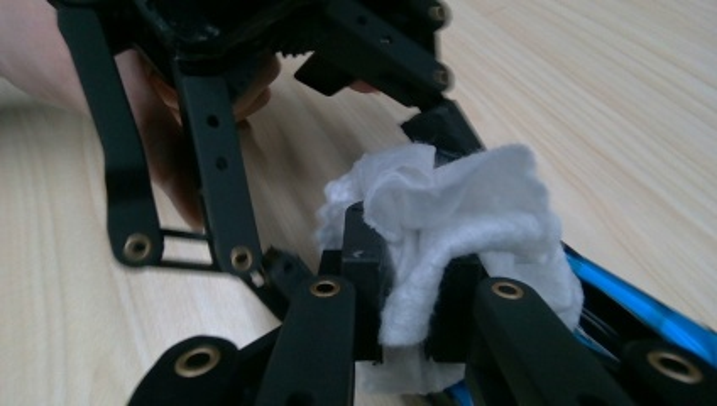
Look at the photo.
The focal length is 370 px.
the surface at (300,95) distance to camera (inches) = 8
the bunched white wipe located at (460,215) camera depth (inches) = 3
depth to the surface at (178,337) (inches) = 5
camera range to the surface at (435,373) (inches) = 3
